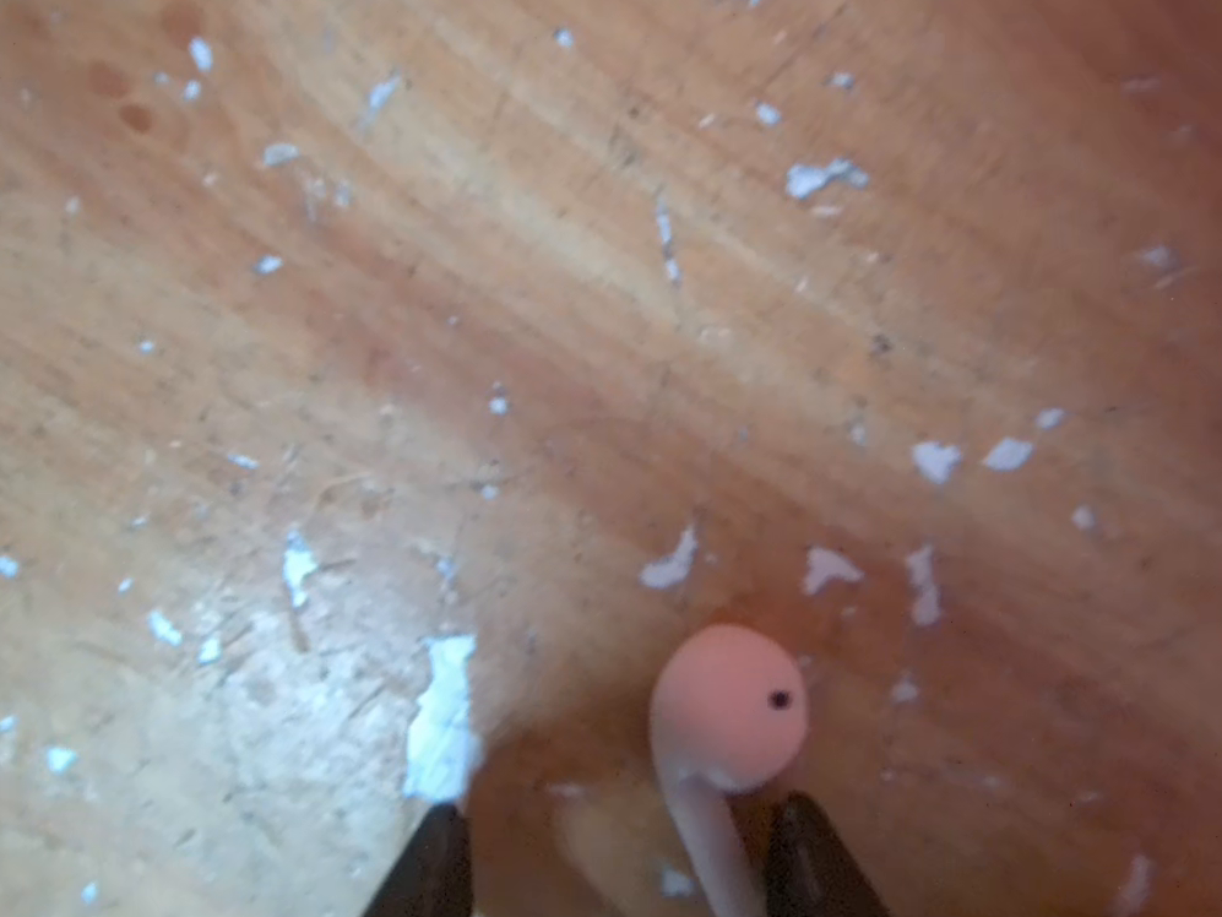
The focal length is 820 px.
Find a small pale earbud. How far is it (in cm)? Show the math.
Location: (727, 699)
Edge pixels: (690, 860), (751, 630)
Size in the image = √((751 − 690)² + (860 − 630)²) = 238 px
Real size ≈ 2.7 cm
Distance from the camera = focal length × real size / size in the image = 820 × 2.7 / 238 = 9.3 cm
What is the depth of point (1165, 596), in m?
0.094
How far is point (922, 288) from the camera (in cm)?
9.4
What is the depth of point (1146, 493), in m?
0.094
